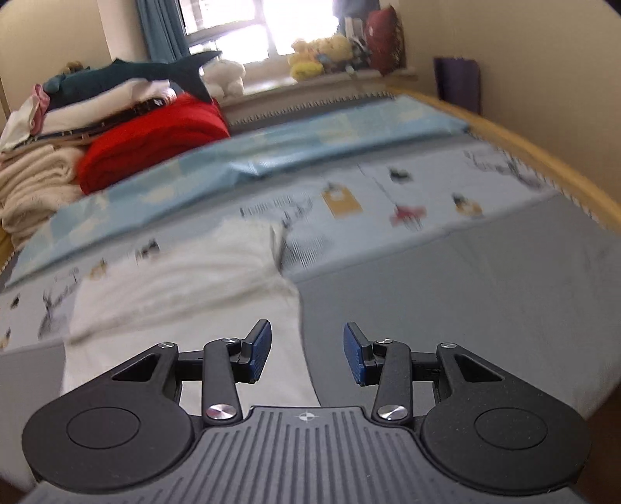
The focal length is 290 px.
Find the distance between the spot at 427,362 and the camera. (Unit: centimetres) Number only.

8.3

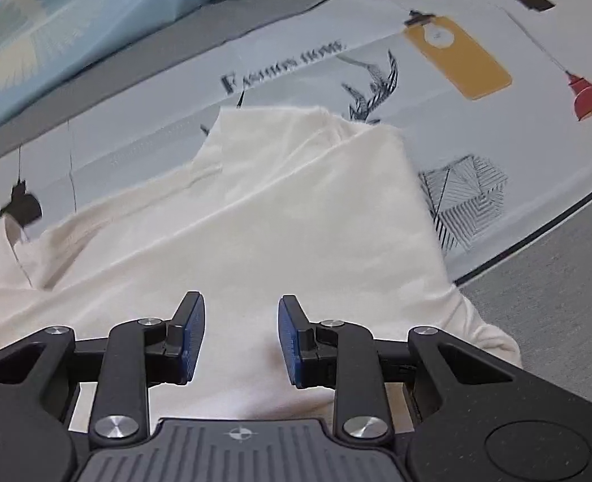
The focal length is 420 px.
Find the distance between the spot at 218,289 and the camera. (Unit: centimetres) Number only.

28.4

